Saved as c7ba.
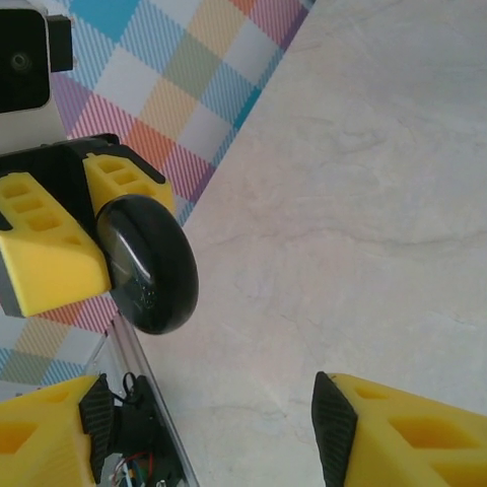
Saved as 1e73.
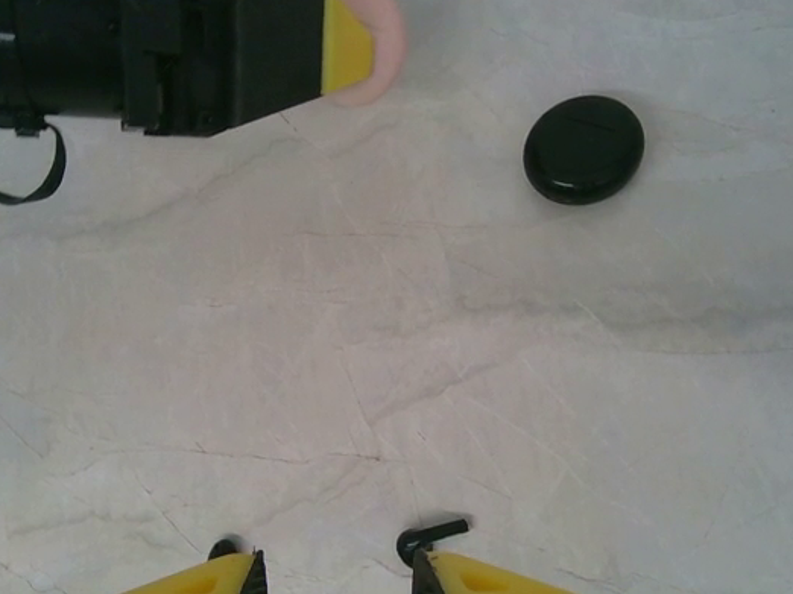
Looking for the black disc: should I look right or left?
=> right
